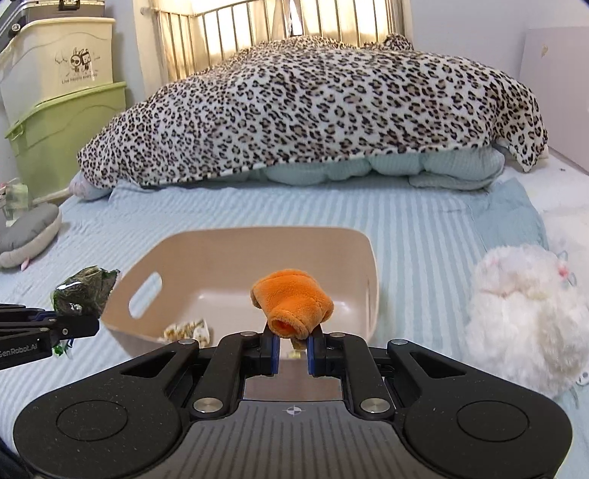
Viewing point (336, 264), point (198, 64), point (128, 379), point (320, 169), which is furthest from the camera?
point (198, 64)

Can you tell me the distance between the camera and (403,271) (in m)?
0.425

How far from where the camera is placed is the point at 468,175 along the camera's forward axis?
623 mm

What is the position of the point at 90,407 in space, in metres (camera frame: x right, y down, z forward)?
(-0.048, 0.038, 0.044)

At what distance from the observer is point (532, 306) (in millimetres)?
213

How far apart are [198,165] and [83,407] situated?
0.811 m

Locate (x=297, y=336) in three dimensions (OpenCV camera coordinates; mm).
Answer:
(1, 37, 103)

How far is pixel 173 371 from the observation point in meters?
0.068

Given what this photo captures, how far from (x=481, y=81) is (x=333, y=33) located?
142.1 cm

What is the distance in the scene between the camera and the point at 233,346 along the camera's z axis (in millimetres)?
86

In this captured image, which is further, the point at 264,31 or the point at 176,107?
the point at 264,31

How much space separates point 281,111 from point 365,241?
47.4cm

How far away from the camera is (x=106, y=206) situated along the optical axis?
0.860 meters

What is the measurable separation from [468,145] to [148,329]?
2.371 feet

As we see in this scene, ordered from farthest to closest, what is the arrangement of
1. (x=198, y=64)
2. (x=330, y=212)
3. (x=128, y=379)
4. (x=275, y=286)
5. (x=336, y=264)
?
(x=198, y=64) > (x=330, y=212) > (x=336, y=264) > (x=275, y=286) > (x=128, y=379)

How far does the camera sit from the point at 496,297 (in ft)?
0.842

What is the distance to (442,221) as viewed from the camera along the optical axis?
0.538 meters

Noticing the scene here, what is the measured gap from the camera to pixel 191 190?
819 millimetres

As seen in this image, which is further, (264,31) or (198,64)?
(198,64)

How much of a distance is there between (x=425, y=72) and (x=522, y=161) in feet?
1.125

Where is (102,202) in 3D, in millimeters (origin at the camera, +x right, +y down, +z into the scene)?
(-734, -155, 902)

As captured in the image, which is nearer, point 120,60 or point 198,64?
point 120,60

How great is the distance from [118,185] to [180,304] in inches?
27.31
